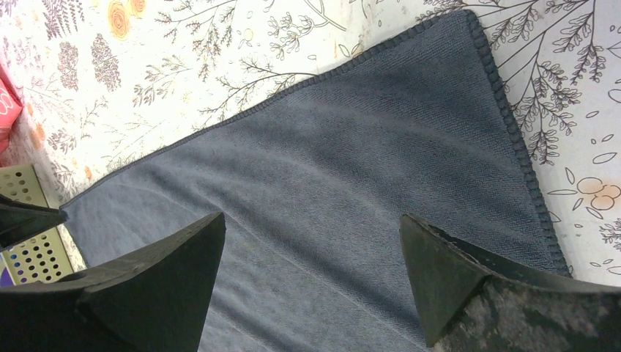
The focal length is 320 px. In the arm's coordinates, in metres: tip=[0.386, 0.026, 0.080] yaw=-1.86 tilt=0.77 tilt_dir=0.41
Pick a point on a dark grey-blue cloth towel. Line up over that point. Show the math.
Dark grey-blue cloth towel: pixel (384, 141)
Spot straight below the gripper: (374, 175)
Gap right in the picture: about 0.006 m
Gap up in the picture: about 0.024 m
Picture right, in the arm's axes = (cos(yaw), sin(yaw)) = (cos(-1.86), sin(-1.86)) = (-0.285, -0.958)
Picture up, in the arm's axes = (-sin(yaw), cos(yaw)) = (0.958, -0.285)
Move = gap right * picture right + gap up * picture up = 0.006 * (-0.285, -0.958) + 0.024 * (0.958, -0.285) = (0.021, -0.013) m
New position = tip + move = (0.386, 0.026) + (0.021, -0.013) = (0.407, 0.013) m
Distance to move = sqrt(0.021^2 + (-0.013)^2) = 0.025 m
Lined up already (within 0.02 m)? 0.025 >= 0.02, so no
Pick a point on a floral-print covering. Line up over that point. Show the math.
Floral-print covering: pixel (132, 71)
Spot straight below the gripper: (374, 175)
Gap right in the picture: about -0.270 m
Gap up in the picture: about 0.068 m
Picture right, in the arm's axes = (cos(yaw), sin(yaw)) = (cos(-1.86), sin(-1.86)) = (-0.285, -0.958)
Picture up, in the arm's axes = (-sin(yaw), cos(yaw)) = (0.958, -0.285)
Move = gap right * picture right + gap up * picture up = -0.270 * (-0.285, -0.958) + 0.068 * (0.958, -0.285) = (0.142, 0.239) m
New position = tip + move = (0.386, 0.026) + (0.142, 0.239) = (0.528, 0.265) m
Distance to move = sqrt(0.142^2 + 0.239^2) = 0.278 m
Lined up already (within 0.02 m)? 0.278 >= 0.02, so no
